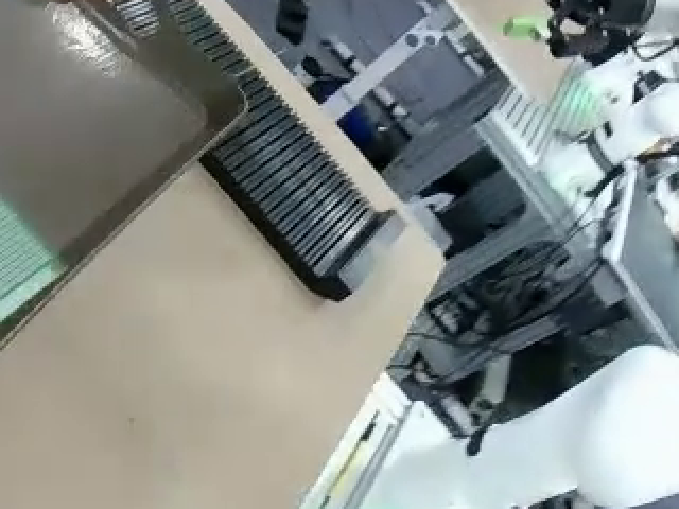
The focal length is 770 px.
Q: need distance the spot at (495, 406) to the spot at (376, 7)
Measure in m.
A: 1.9
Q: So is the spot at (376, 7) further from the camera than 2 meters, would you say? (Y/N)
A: Y
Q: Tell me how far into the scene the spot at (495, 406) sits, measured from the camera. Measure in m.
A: 2.3
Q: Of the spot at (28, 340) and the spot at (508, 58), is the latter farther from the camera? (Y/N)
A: Y
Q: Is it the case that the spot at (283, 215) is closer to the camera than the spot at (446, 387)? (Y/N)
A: Y
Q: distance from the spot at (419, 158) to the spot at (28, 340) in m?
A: 1.5
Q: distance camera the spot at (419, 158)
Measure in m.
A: 2.0
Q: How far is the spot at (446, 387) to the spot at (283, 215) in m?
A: 1.6
